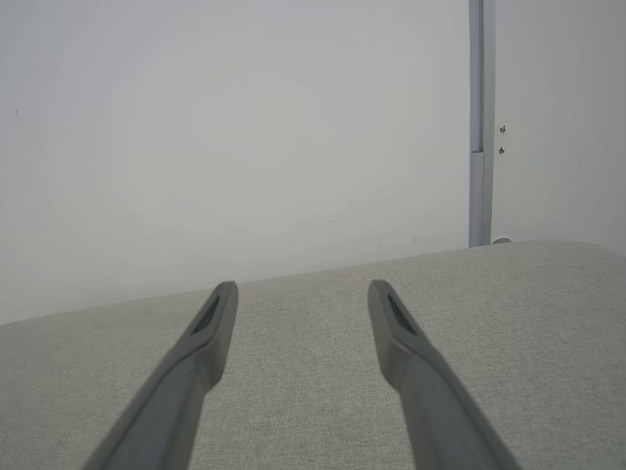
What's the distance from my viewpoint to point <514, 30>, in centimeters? Point <514, 30> sits about 52.5 centimeters away.
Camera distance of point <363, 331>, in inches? Roughly 13.0 inches from the viewpoint.
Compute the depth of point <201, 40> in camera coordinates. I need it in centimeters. Point <201, 40> sits about 50.2 centimeters away.
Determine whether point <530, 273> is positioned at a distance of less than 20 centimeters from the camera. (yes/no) No
